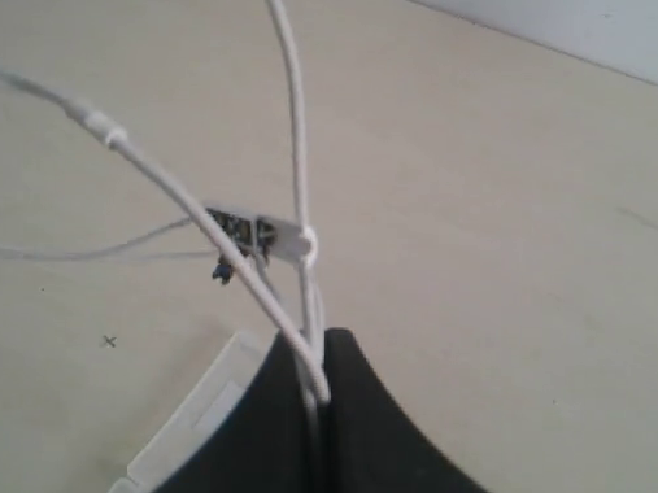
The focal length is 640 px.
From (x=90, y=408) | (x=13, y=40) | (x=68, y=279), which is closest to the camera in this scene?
(x=90, y=408)

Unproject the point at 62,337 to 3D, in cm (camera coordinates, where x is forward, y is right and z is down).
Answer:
(36.9, -15.2, 5.2)

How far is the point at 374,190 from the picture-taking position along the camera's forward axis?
17.26 inches

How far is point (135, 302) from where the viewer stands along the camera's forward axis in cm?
38.3

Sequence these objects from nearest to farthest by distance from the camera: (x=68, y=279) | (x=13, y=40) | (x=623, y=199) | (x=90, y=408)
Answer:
(x=90, y=408) → (x=68, y=279) → (x=623, y=199) → (x=13, y=40)

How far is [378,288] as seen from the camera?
39.8 cm

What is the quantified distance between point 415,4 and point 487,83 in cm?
10.7

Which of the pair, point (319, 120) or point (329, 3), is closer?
point (319, 120)

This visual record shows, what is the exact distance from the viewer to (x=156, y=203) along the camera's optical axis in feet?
1.386

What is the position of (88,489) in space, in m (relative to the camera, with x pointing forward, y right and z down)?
(0.328, -0.120, 0.120)

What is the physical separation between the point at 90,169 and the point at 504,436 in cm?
31.0

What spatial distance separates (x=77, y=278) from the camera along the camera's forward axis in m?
0.390

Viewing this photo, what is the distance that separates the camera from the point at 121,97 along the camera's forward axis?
47.1 cm

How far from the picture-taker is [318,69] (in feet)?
1.639

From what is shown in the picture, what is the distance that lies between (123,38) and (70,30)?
0.045 m

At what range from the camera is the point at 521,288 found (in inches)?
15.90

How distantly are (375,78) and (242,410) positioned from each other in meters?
0.440

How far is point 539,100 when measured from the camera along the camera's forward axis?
494 mm

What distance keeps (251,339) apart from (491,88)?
0.906 feet

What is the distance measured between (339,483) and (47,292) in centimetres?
34.9

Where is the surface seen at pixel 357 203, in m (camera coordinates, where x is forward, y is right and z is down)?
(0.432, 0.019, -0.029)

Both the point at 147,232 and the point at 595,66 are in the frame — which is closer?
the point at 147,232

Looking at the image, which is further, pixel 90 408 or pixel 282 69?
pixel 282 69
